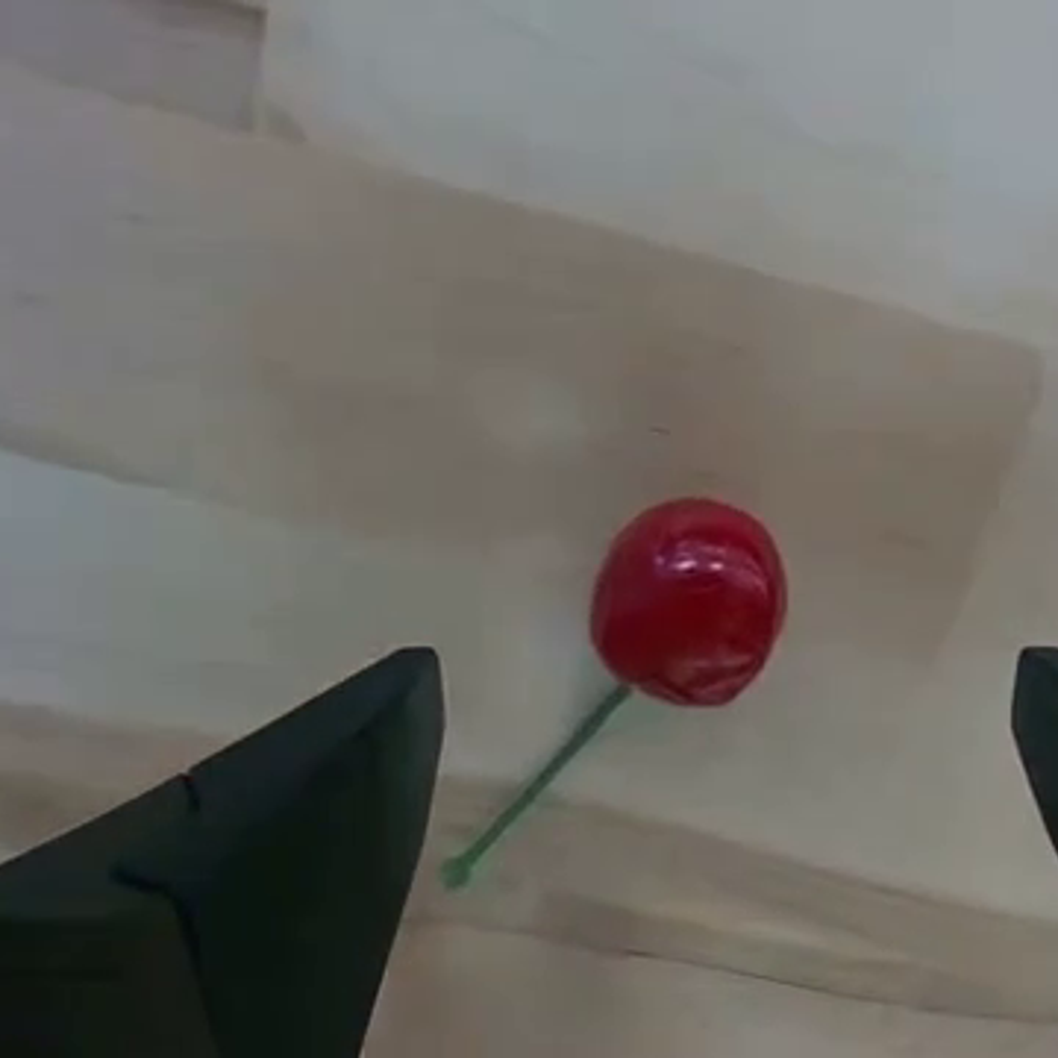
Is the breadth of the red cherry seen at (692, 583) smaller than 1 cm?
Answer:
No.
